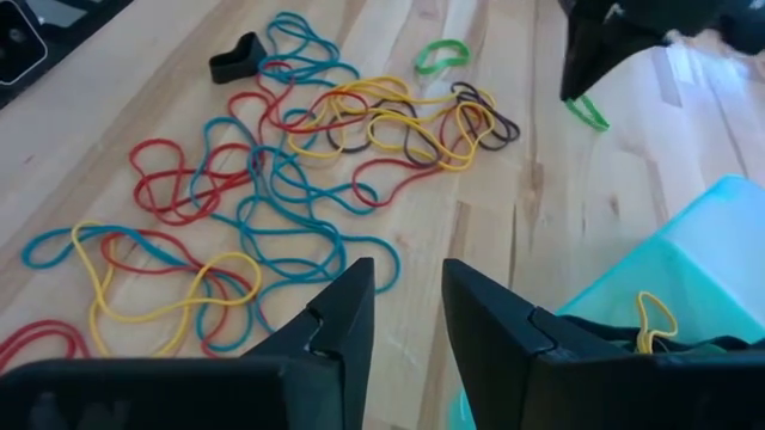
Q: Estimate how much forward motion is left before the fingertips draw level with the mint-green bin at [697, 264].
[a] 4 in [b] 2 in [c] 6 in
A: [c]
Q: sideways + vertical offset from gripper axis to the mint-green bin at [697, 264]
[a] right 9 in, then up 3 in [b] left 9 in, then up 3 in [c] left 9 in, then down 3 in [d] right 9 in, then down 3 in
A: [d]
